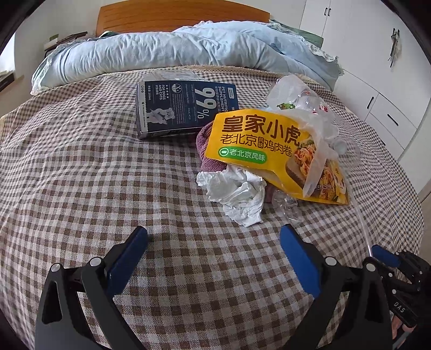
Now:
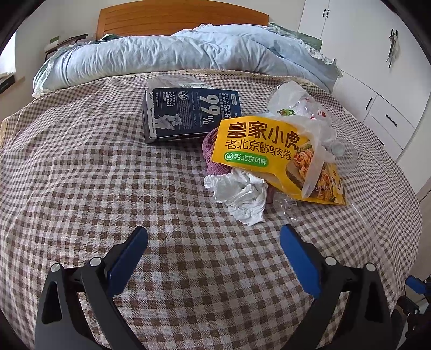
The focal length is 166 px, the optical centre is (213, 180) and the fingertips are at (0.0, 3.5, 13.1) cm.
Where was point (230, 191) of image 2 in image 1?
[225, 190]
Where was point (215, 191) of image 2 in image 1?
[208, 188]
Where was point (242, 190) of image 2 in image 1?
[238, 188]
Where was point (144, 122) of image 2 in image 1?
[137, 117]
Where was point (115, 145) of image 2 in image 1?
[106, 141]
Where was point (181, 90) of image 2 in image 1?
[175, 82]
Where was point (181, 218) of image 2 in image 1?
[171, 218]
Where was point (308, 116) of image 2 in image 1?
[309, 110]
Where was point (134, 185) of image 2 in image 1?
[124, 183]
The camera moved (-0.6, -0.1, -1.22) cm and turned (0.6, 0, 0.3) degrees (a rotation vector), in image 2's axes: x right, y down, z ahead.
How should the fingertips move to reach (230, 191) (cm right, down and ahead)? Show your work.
Match in image 1: (225, 190)
Lens distortion: small
Corrected for the turn = (225, 190) rotated by (-0.6, 0, -0.3) degrees = (225, 192)
Disparity in x = 225 − 230 = -5 px, too small to triangulate
Estimated depth ≈ 16.3 cm
Right of the camera = (x − centre x) × depth / focal length = (230 − 213) × 16.3 / 166 = 1.7 cm
Down from the camera = (y − centre y) × depth / focal length = (191 − 180) × 16.3 / 166 = 1.1 cm
Offset = (right, down, depth) − fingertips = (1.7, 1.1, 16.3) − (0.0, 3.5, 13.1) = (1.7, -2.4, 3.2) cm
Between the fingers? no
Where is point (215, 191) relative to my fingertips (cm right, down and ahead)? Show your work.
Match in image 1: (208, 188)
Lens distortion: small
Corrected for the turn = (208, 188) rotated by (-0.6, 0, -0.3) degrees = (208, 190)
Disparity in x = 208 − 215 = -7 px, too small to triangulate
Estimated depth ≈ 15.6 cm
Right of the camera = (x − centre x) × depth / focal length = (215 − 213) × 15.6 / 166 = 0.2 cm
Down from the camera = (y − centre y) × depth / focal length = (191 − 180) × 15.6 / 166 = 1.0 cm
Offset = (right, down, depth) − fingertips = (0.2, 1.0, 15.6) − (0.0, 3.5, 13.1) = (0.2, -2.5, 2.5) cm
Between the fingers? no
